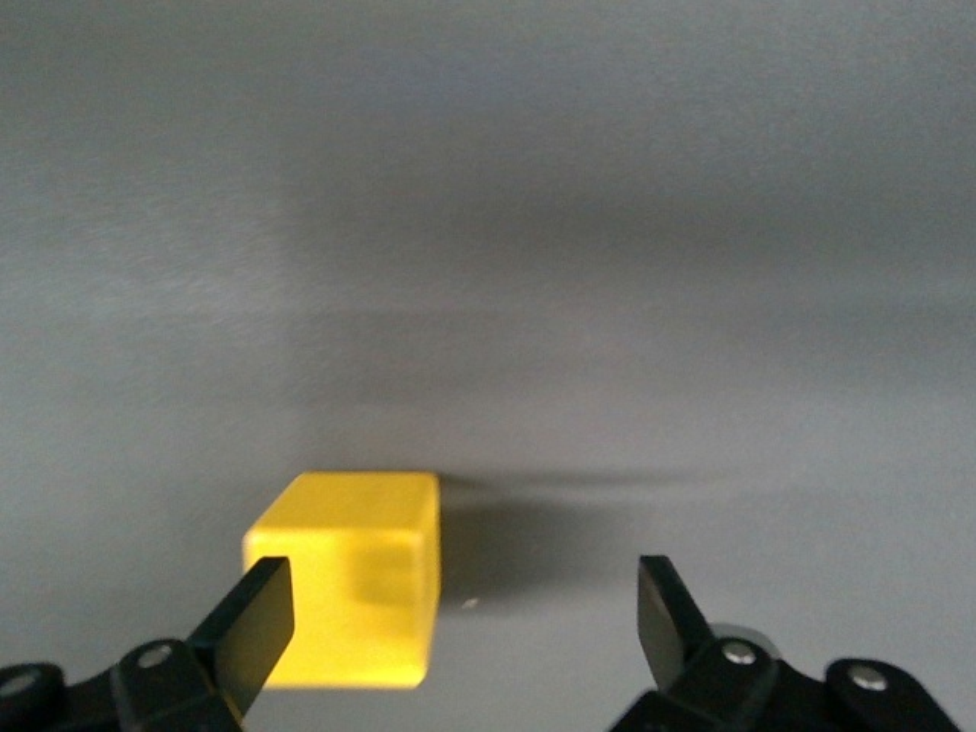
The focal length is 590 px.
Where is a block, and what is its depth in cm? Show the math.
Pixel: (357, 534)
Endpoints: (341, 473), (341, 687)
Apparent size = 687 - 473 = 214 px
True size ≈ 6.6 cm
Distance = focal length * true size / apparent size = 590 * 6.6 / 214 = 18.2 cm
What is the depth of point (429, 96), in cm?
19.0
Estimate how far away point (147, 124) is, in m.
0.190
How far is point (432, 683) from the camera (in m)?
0.227
